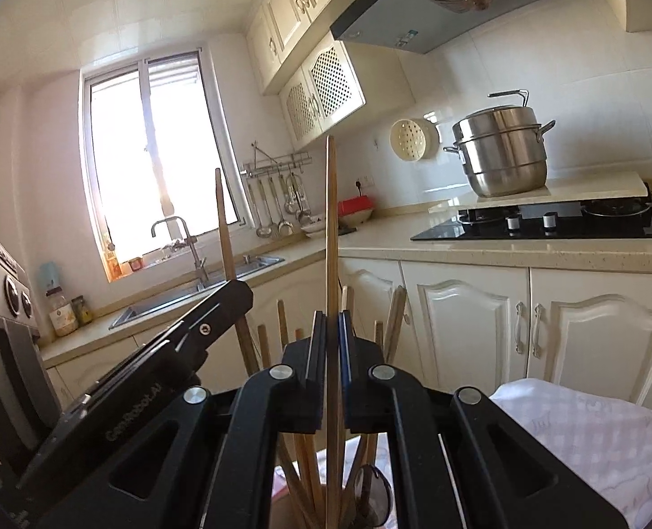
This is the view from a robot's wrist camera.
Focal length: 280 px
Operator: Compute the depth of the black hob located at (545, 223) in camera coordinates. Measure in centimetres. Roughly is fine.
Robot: 47 centimetres
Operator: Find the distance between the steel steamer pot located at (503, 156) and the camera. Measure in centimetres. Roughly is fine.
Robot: 59 centimetres
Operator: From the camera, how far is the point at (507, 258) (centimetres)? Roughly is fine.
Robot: 49 centimetres
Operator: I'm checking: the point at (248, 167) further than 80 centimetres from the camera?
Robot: yes
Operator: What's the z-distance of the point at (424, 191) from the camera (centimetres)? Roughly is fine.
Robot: 132 centimetres
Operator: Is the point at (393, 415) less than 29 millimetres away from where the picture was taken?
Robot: no
